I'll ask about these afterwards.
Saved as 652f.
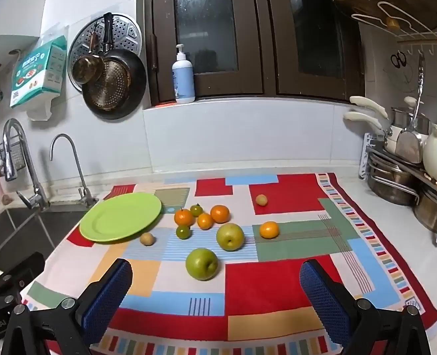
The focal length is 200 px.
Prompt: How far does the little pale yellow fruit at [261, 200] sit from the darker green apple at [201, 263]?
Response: 10.1 inches

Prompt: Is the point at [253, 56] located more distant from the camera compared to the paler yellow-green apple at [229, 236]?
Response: yes

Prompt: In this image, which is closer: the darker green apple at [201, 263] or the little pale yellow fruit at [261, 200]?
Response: the darker green apple

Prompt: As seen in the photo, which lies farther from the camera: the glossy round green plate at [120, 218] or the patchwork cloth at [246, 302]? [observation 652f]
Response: the glossy round green plate

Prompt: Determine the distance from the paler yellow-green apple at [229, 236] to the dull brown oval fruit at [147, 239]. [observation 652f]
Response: 6.5 inches

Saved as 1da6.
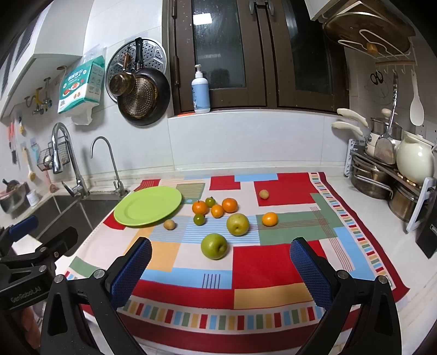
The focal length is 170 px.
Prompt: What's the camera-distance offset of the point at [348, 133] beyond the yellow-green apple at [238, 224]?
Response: 7.3 inches

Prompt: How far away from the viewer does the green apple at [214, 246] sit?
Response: 11.4 inches

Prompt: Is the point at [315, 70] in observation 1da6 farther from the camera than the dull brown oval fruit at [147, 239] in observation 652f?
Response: yes

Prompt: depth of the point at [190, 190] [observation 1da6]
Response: 22.8 inches

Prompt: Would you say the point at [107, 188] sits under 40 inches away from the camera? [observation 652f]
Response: yes

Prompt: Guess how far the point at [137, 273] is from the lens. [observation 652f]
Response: 12.0 inches

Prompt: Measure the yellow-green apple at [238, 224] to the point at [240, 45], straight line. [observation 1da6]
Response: 25.9 inches

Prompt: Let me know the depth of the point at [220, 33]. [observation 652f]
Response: 21.7 inches

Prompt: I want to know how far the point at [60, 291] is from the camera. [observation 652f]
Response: 9.6 inches

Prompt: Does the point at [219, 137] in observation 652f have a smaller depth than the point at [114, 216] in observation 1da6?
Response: no

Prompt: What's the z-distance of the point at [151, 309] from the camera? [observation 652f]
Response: 9.4 inches

